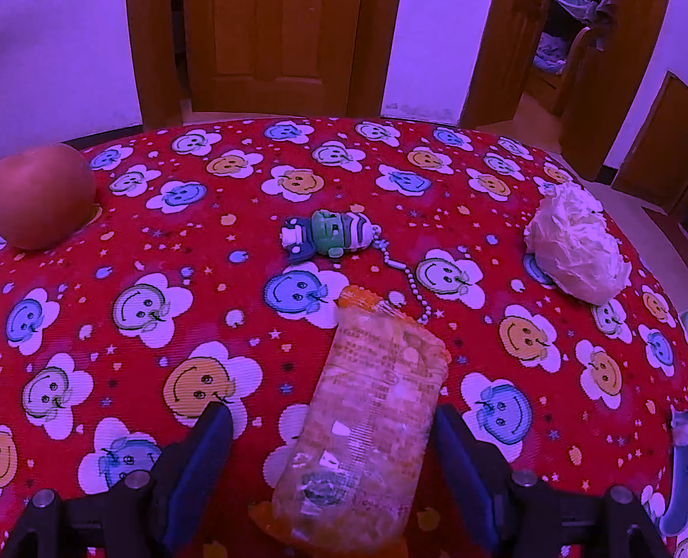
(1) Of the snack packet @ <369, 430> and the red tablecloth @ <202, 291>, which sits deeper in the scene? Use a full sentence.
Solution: For the snack packet @ <369, 430> versus the red tablecloth @ <202, 291>, the deeper object is the red tablecloth.
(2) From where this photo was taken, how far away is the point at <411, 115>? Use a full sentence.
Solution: The point at <411, 115> appears at a camera distance of 1379 mm.
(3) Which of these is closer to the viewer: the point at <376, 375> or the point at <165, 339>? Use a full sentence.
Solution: Of the two, the point at <376, 375> and the point at <165, 339>, the one nearest the camera is the point at <376, 375>.
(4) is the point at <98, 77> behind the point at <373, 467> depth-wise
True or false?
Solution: True.
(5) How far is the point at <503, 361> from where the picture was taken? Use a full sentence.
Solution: In camera coordinates, the point at <503, 361> has a depth of 143 mm.
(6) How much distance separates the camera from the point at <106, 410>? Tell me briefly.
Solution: The depth at the point at <106, 410> is 108 mm.
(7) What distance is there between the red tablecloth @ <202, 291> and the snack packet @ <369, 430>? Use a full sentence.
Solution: The red tablecloth @ <202, 291> and the snack packet @ <369, 430> sit about 99 mm from each other.
